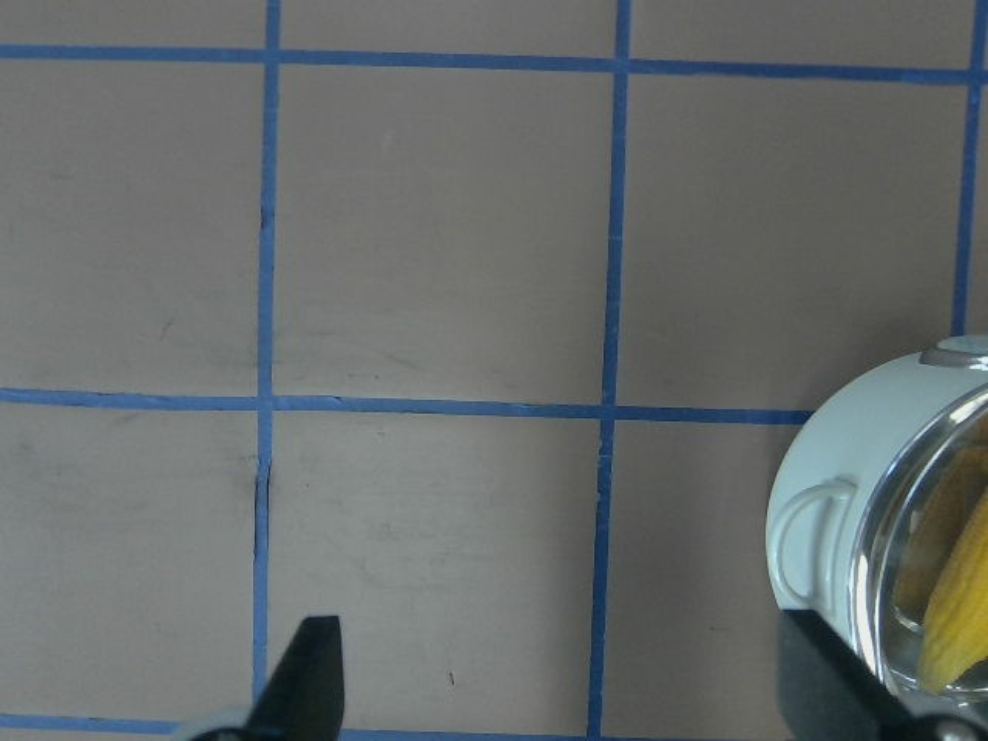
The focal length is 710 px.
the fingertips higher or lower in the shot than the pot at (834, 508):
lower
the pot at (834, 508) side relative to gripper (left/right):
right
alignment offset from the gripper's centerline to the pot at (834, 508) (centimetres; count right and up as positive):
(17.1, -4.0)
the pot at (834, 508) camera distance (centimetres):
38.9
